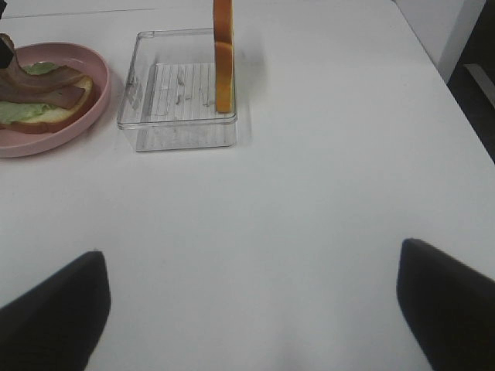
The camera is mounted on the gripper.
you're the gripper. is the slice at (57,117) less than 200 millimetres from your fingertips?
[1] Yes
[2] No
2

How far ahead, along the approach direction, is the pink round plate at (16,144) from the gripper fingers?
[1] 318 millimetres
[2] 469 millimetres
1

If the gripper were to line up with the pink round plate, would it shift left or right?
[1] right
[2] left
2

